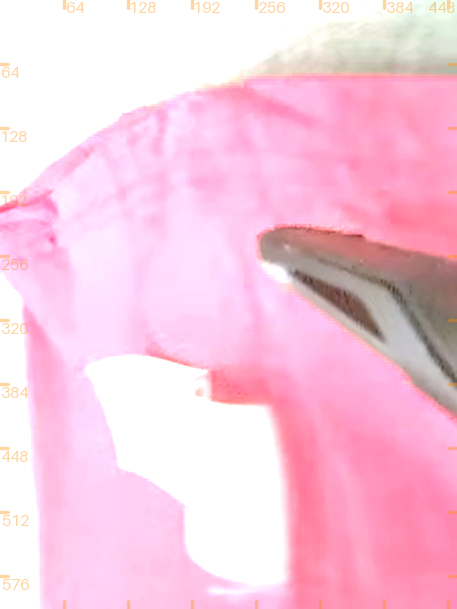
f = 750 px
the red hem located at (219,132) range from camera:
12 cm
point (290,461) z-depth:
13 cm
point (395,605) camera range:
13 cm
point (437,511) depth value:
13 cm
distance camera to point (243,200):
13 cm
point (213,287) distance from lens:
14 cm
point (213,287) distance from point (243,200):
2 cm
